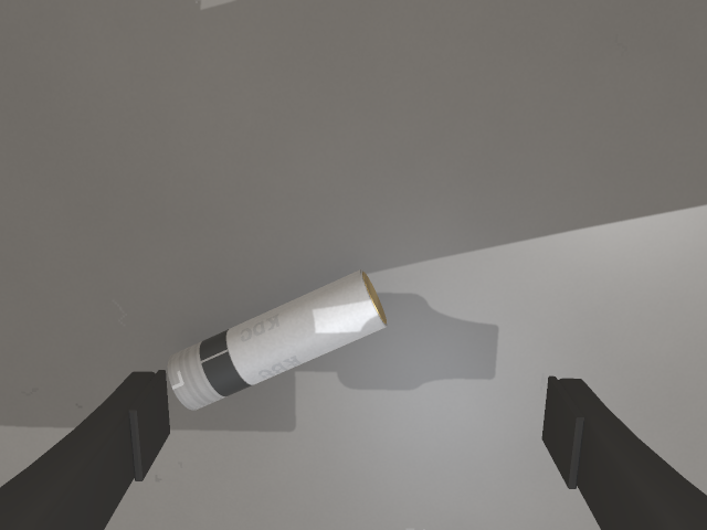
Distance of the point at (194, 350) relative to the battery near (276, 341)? 20 mm
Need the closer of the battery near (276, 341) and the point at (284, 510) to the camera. The battery near (276, 341)
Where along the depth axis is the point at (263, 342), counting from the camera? 134 mm
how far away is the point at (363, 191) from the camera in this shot 139 mm
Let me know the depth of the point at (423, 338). 148 mm
